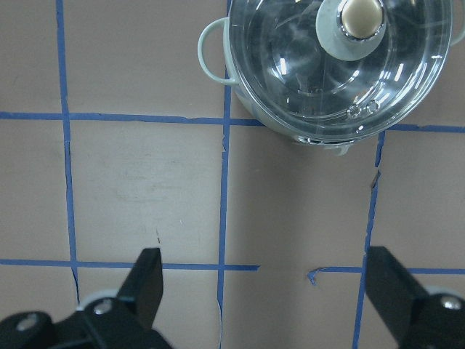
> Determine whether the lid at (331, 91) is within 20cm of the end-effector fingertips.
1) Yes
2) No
2) No
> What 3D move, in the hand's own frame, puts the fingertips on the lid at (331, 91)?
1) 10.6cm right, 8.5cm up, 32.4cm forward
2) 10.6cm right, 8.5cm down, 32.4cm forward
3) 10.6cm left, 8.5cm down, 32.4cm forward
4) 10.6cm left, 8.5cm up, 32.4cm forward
1) 10.6cm right, 8.5cm up, 32.4cm forward
